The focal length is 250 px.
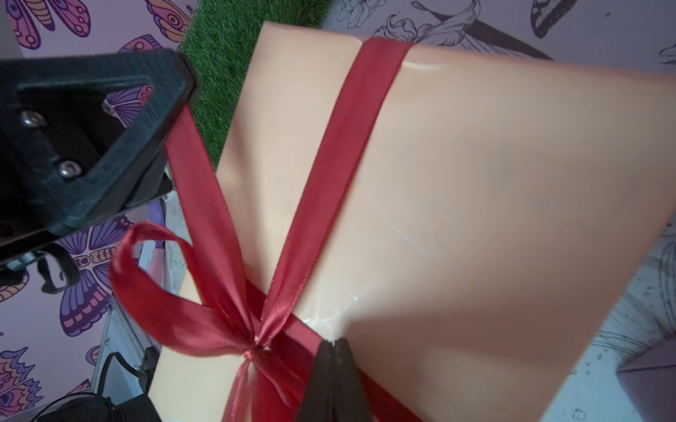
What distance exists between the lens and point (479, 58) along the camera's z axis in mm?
81

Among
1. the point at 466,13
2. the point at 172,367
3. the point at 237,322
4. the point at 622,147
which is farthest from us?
the point at 466,13

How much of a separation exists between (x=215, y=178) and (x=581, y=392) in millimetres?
240

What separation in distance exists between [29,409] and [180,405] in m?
0.726

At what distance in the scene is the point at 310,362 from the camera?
0.103m

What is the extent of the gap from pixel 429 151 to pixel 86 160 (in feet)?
0.438

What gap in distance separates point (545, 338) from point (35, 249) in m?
0.188

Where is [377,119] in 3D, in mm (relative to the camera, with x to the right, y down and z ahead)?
(14, -32, 95)

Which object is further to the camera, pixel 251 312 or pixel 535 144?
pixel 251 312

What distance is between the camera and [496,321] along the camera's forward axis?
7.6cm

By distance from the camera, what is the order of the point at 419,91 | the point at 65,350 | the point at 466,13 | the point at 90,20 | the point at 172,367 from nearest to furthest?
the point at 419,91
the point at 172,367
the point at 466,13
the point at 90,20
the point at 65,350

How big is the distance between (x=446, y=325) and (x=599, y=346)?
0.484 ft

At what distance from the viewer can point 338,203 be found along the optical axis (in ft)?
0.330

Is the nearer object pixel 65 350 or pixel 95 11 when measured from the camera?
pixel 95 11

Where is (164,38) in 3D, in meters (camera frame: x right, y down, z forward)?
(-0.344, -0.319, 0.494)

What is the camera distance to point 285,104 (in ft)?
0.380

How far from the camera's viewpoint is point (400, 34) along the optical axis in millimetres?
236

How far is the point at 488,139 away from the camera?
0.078m

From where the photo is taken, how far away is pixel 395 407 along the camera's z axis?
0.289ft

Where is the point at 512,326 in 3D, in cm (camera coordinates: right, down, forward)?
(5.0, 3.1, 7.4)

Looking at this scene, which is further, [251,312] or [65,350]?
[65,350]

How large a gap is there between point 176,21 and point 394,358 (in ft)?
2.196

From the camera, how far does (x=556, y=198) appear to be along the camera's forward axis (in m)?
0.070
